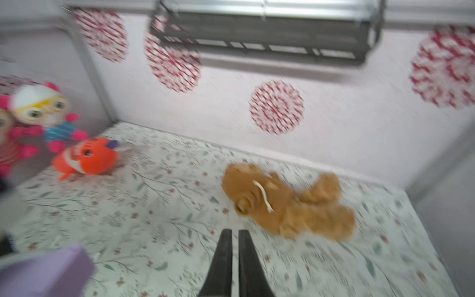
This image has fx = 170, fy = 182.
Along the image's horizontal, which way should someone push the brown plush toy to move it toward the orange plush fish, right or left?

left

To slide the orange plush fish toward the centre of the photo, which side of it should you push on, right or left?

left

